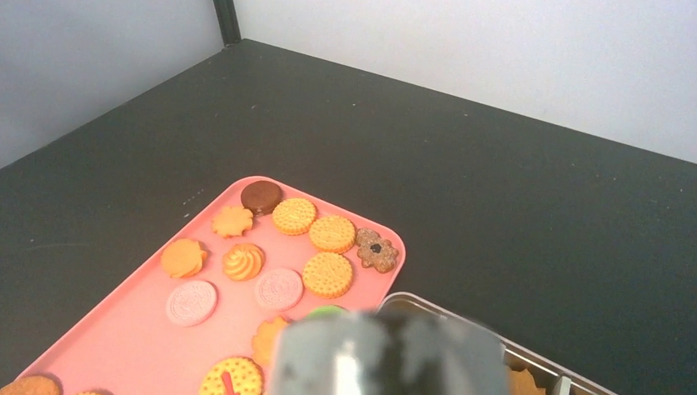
Comparing pixel (471,69) with pixel (139,159), the nearer to the camera is pixel (139,159).
Between pixel (565,272) and pixel (617,62), the one closer to the camera is pixel (565,272).
Pixel (669,105) lies at roughly 0.456 m from the camera.
From the lens, pixel (227,171) is about 0.460 m away.
